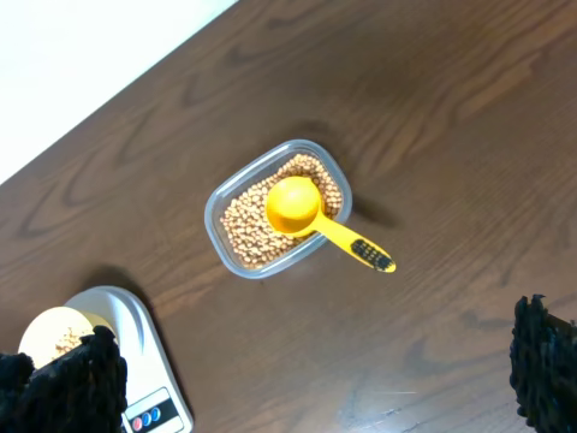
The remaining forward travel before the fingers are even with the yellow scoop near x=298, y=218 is 31.9 centimetres.
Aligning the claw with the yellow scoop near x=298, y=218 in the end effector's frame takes 0.8 centimetres to the left and 11.2 centimetres down.
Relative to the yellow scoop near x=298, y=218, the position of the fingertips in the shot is lower.
